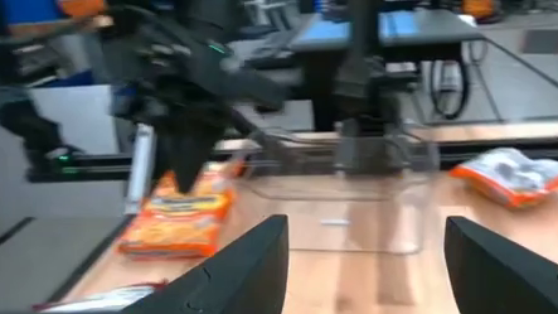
pixel (154, 11) distance from lens	36.7 centimetres
pixel (155, 232) distance from lens	57.0 centimetres
pixel (509, 250) distance from lens	7.8 centimetres
pixel (252, 136) distance from lens	67.0 centimetres
pixel (435, 308) distance from lens	40.3 centimetres
pixel (23, 121) distance from lens	73.3 centimetres
depth to pixel (4, 117)	72.5 centimetres
